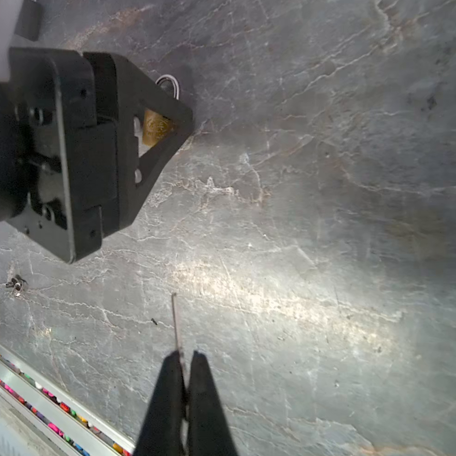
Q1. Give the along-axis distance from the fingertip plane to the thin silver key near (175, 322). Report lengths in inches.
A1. 4 inches

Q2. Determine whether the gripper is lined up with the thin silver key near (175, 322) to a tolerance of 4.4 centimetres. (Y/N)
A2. N

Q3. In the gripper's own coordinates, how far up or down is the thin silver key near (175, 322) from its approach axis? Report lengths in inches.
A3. down by 3 inches

